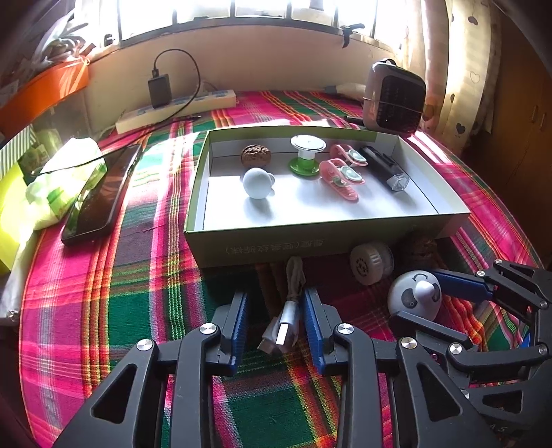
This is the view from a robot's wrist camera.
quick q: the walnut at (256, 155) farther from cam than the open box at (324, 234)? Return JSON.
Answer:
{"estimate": true}
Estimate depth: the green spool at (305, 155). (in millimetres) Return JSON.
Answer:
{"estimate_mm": 192}
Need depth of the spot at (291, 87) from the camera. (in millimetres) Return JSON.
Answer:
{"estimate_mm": 473}
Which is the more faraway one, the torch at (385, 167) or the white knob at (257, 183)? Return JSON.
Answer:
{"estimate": "torch"}
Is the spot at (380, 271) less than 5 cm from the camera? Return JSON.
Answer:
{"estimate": false}
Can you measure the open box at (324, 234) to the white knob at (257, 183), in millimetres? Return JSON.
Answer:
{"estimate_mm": 74}
